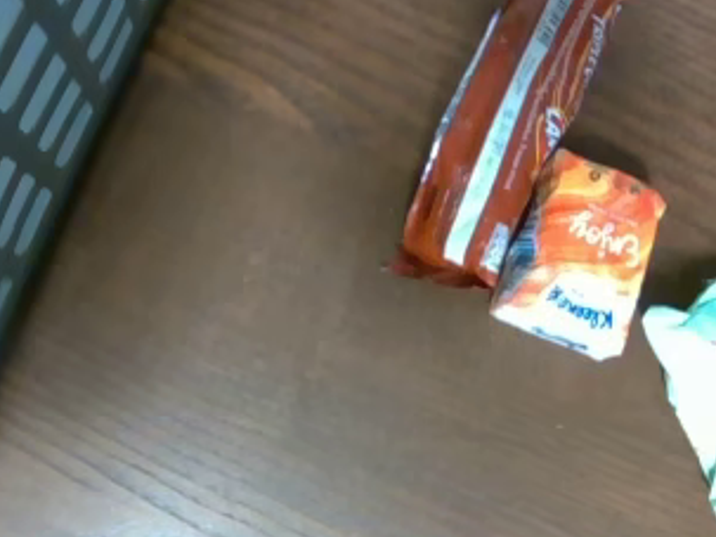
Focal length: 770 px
How far apart are the orange-red wrapper at (518, 95) and the orange packet at (582, 249) in real space, point to point (centimetres)?
6.8
Can you tell whether the orange packet at (582, 249) is broader than 2 cm?
Yes
The orange packet at (582, 249), length end to end (centimetres)?
7.3
